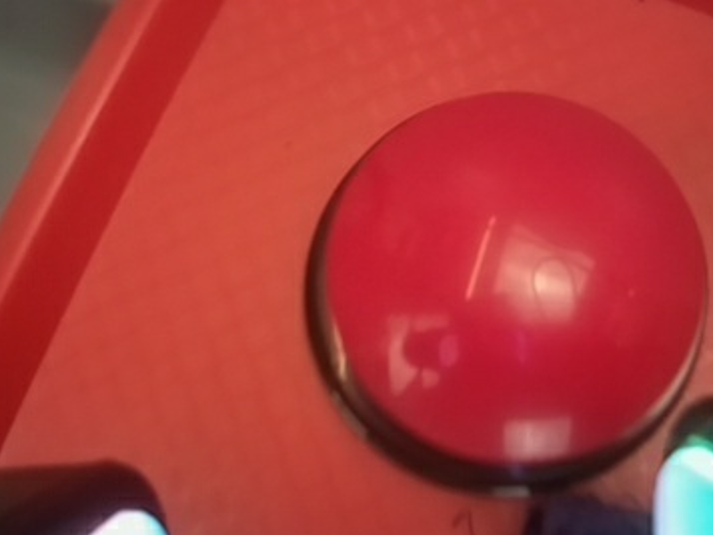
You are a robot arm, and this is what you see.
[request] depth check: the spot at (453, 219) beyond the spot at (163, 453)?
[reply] no
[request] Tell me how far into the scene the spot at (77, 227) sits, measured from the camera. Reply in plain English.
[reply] 6.3 inches.
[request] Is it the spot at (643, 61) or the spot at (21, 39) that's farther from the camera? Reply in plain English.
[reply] The spot at (21, 39), by depth.
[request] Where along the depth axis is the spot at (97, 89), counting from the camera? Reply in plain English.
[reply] Roughly 6.1 inches.
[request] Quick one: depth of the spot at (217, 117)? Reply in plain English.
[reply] Roughly 6.6 inches from the viewpoint.
